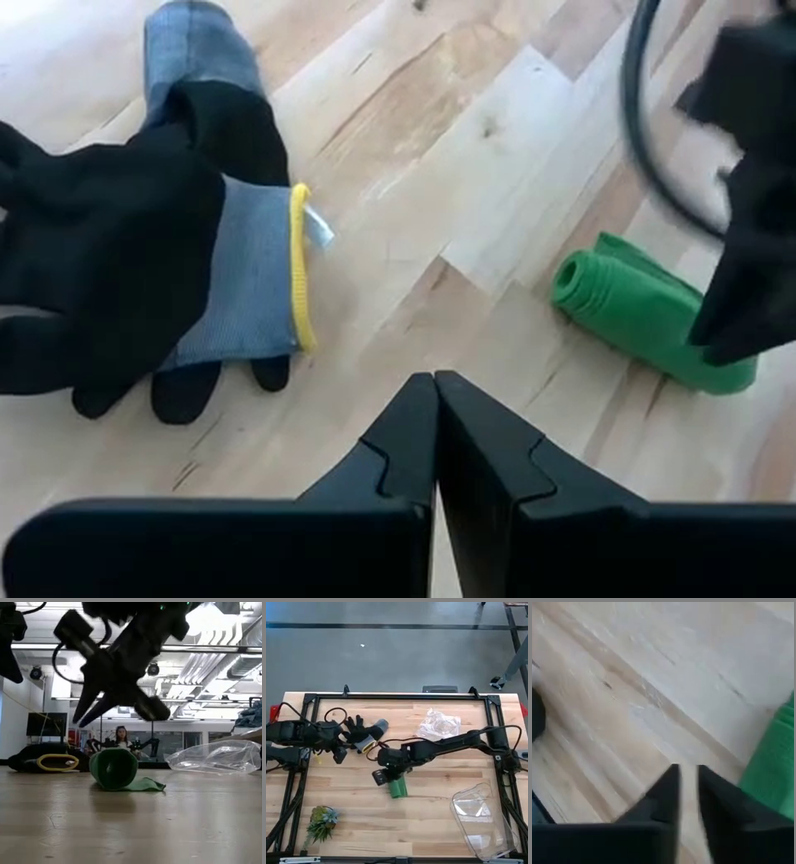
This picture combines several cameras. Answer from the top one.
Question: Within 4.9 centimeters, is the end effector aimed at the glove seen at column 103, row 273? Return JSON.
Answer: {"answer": false}

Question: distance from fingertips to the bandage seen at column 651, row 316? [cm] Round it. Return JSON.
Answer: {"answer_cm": 23}

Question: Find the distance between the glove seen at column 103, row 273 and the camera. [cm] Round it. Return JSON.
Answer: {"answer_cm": 20}

